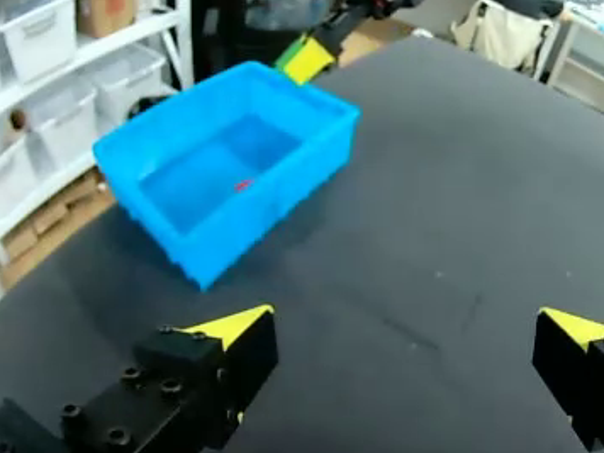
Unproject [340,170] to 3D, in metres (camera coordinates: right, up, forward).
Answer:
(0.042, 0.062, 0.396)

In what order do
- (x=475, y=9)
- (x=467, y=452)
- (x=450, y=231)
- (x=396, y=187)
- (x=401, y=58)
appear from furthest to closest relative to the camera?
(x=475, y=9) > (x=401, y=58) > (x=396, y=187) > (x=450, y=231) > (x=467, y=452)

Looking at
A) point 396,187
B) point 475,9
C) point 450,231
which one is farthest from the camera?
point 475,9

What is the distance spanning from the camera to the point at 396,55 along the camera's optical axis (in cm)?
63.2

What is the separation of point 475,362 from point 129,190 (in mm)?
306

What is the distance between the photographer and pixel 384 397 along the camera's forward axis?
23.6 cm

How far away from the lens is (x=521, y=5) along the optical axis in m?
1.35

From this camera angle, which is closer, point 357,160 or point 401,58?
point 357,160

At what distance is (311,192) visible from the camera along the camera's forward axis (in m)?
0.37

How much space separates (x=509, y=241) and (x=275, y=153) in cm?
27.8

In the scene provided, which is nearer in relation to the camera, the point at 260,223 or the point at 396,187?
the point at 260,223

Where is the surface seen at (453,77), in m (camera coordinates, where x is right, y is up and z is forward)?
(0.276, 0.282, 0.586)

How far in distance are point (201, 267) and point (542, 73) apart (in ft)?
8.82

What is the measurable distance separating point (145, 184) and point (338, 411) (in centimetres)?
28.8

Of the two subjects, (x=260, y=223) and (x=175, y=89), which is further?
(x=175, y=89)

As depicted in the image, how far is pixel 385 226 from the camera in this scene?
34.5cm

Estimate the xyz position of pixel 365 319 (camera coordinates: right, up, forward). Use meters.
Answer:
(0.048, -0.075, 0.279)

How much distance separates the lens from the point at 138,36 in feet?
3.75

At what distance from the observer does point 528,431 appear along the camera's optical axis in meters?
0.20

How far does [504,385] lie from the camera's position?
23.3 centimetres

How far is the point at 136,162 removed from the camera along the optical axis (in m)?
0.35

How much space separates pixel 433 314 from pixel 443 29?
314.4cm

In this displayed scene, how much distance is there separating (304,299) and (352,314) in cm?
4.0
